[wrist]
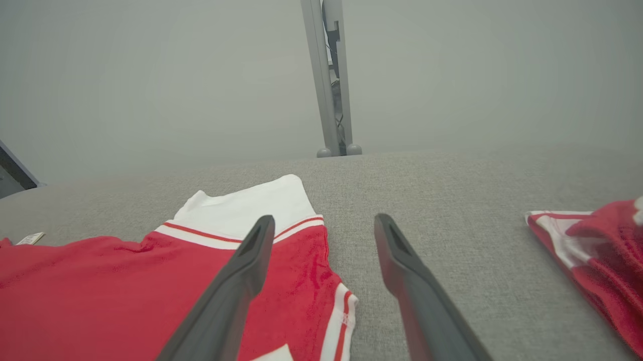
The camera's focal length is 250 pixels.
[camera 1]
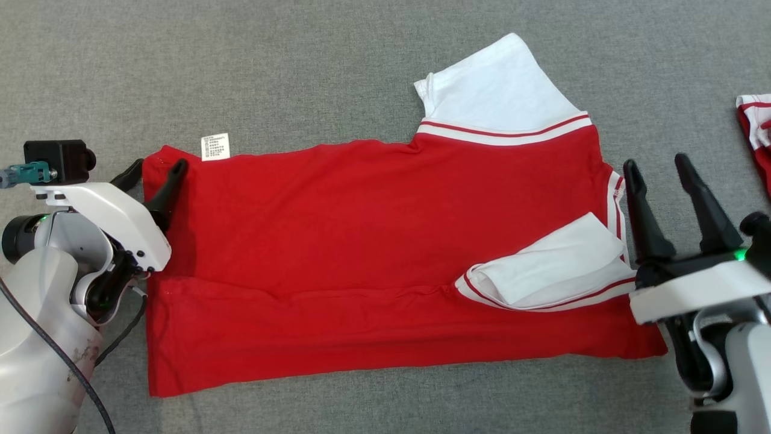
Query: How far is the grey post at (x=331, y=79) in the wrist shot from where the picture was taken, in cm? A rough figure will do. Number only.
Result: 54
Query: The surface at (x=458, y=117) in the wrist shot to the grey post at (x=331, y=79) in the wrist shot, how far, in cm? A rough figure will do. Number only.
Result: 30
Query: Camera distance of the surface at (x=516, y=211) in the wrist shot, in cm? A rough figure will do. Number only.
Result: 20
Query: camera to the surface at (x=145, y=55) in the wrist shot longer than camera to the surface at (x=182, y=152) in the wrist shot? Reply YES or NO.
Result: NO.
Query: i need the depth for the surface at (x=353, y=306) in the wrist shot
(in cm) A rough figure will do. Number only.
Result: 15
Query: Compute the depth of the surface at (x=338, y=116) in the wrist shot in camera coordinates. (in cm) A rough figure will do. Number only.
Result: 59
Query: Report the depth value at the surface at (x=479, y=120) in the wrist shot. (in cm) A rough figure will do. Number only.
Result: 55
